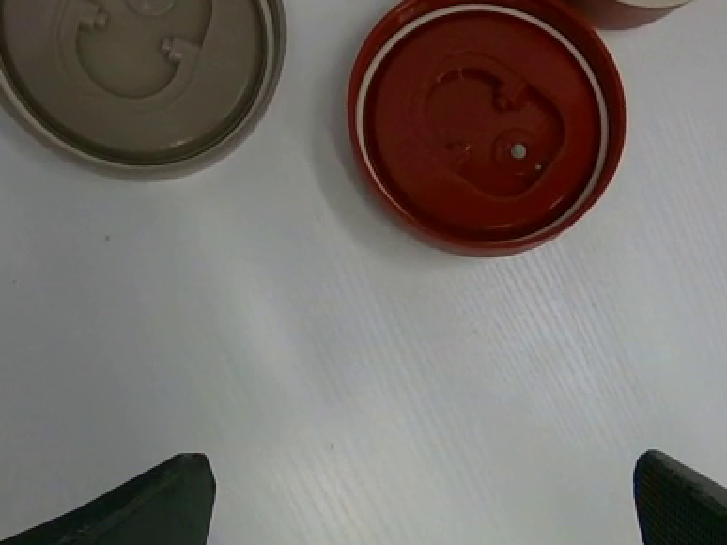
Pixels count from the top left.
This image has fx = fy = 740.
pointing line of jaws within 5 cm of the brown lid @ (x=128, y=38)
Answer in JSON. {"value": false}
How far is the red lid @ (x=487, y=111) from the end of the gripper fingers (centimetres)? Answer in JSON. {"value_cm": 21.7}
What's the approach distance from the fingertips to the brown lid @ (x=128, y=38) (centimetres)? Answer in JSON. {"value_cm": 20.4}
